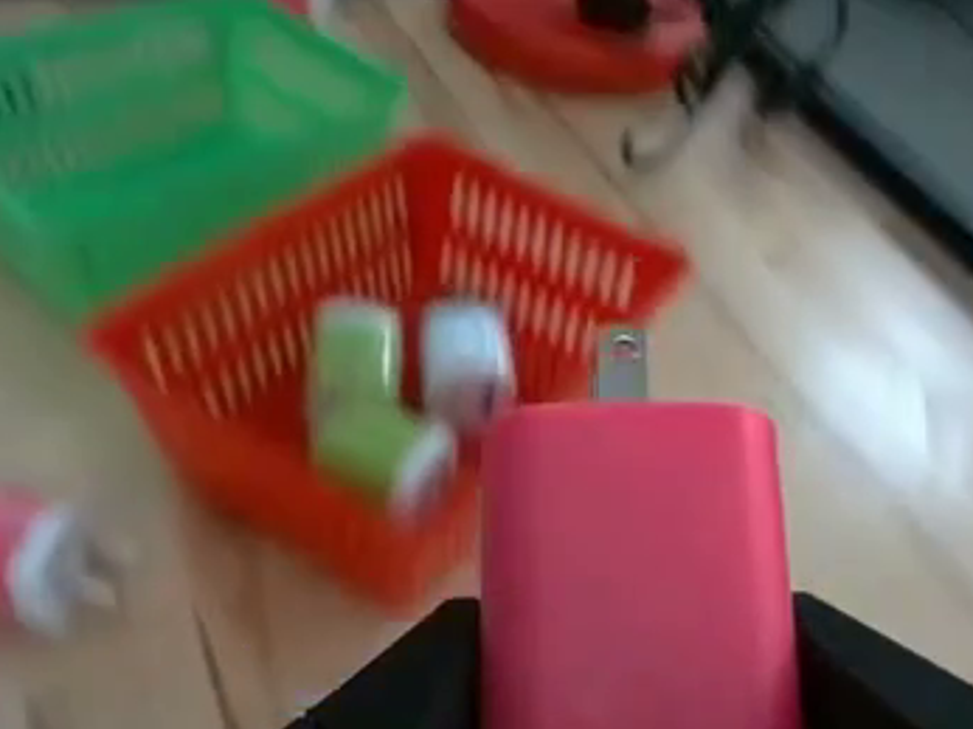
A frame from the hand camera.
distance left right from fingers to the pink charger at (642,707), in inches? Answer in JSON. Use signs: + is left.
Answer: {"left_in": 0.1}
